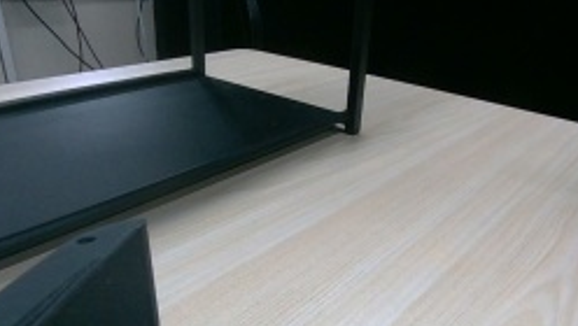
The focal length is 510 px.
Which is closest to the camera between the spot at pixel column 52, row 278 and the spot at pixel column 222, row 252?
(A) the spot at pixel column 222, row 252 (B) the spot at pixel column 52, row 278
B
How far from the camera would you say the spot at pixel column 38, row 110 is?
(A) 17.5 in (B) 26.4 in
A
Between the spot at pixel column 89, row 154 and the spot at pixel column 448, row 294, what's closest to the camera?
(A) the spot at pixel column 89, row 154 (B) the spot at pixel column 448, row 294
B
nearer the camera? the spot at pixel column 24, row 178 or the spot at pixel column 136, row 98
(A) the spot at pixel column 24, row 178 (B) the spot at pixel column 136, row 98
A
